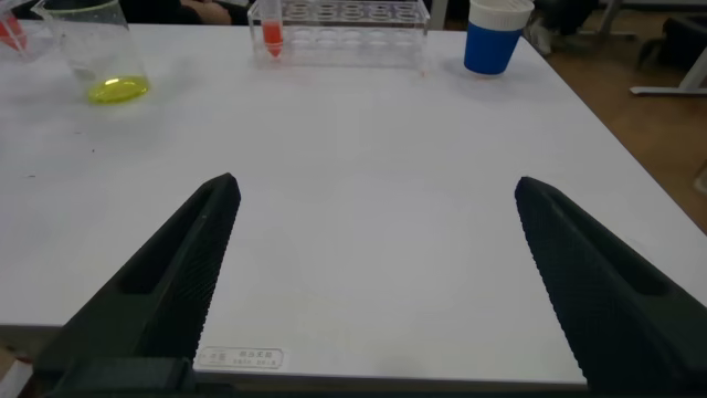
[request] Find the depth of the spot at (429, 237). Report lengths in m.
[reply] 0.29
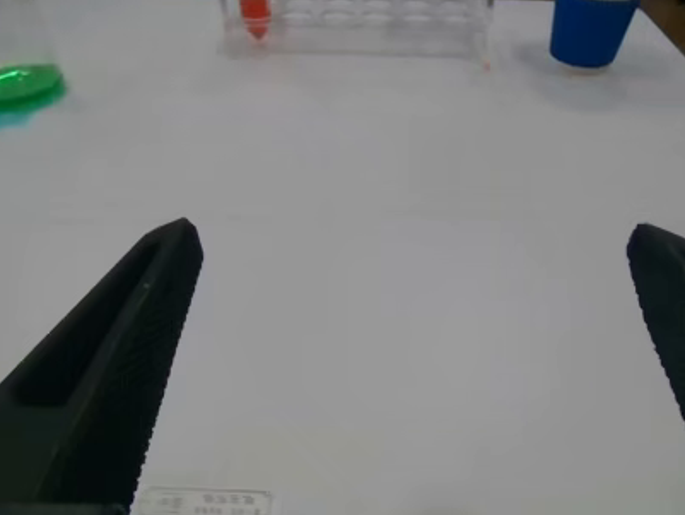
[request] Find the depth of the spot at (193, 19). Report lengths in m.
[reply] 0.58
